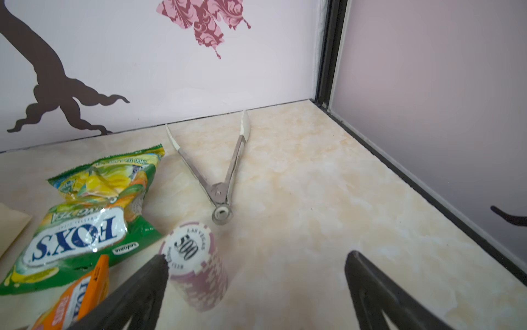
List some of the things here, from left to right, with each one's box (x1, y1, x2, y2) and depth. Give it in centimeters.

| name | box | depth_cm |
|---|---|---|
| green candy bag | [0, 144, 164, 295] | 18.9 |
| orange candy bag | [29, 255, 109, 330] | 14.6 |
| poker chip stack | [159, 222, 228, 311] | 13.0 |
| metal tongs | [166, 111, 250, 225] | 24.4 |

